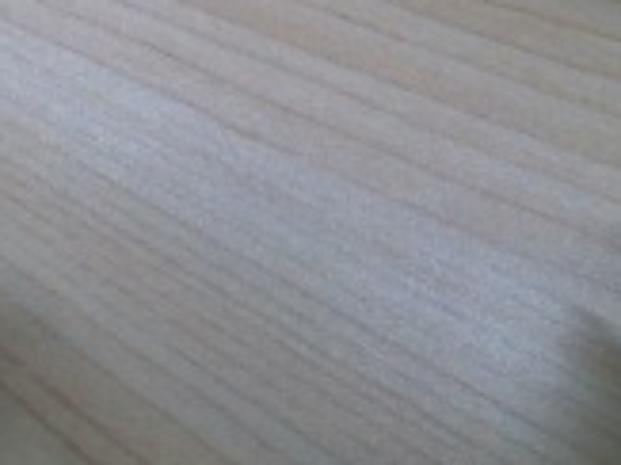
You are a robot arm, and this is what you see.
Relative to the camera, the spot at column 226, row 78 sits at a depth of 4.7 inches.
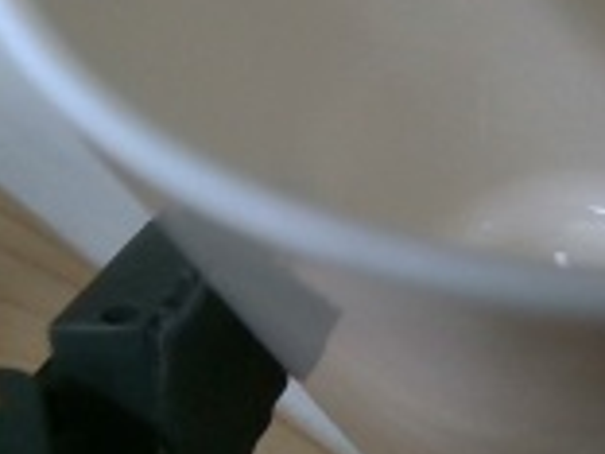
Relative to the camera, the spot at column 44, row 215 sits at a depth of 6.7 inches.
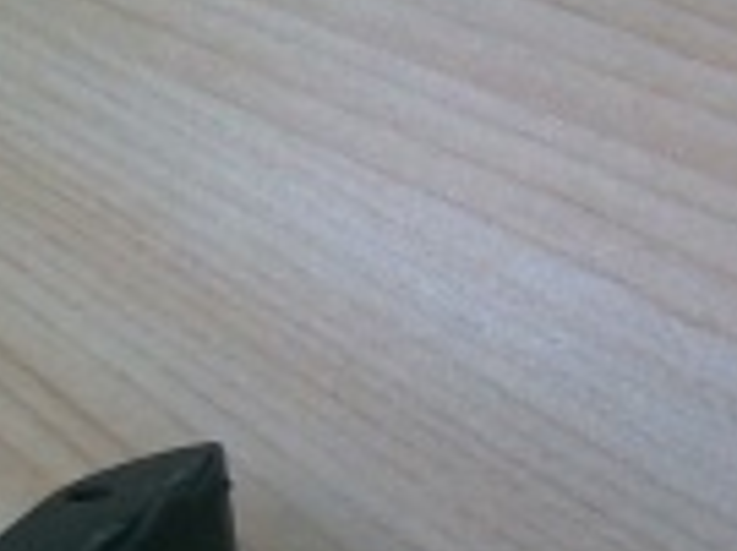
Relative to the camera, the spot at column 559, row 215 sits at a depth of 4.8 inches.
